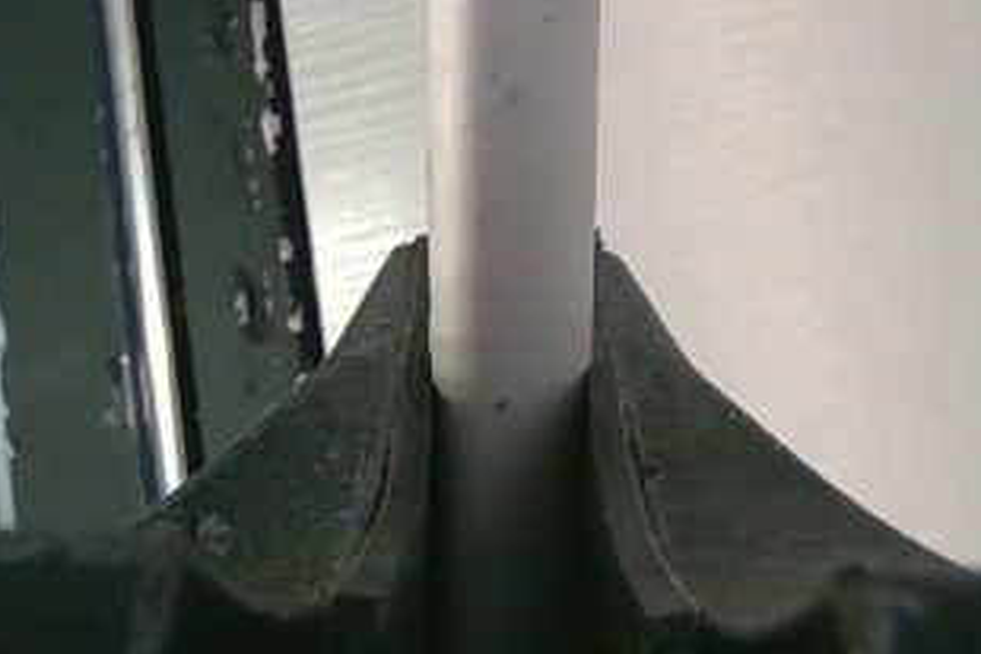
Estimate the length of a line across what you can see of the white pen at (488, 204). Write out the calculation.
Real size ≈ 1.2 cm
Edges: (430, 204), (595, 205)
Apparent size = sqrt((595 - 430)^2 + (205 - 204)^2) = 165 px
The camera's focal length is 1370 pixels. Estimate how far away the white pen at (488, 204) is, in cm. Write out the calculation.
Depth = focal length * real size / apparent size = 1370 * 1.2 / 165 = 10.0 cm
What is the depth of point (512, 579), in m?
0.10
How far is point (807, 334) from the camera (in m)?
0.26
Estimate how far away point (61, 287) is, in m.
0.38
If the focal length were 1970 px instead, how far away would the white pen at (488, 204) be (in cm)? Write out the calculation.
Depth = focal length * real size / apparent size = 1970 * 1.2 / 165 = 14.3 cm
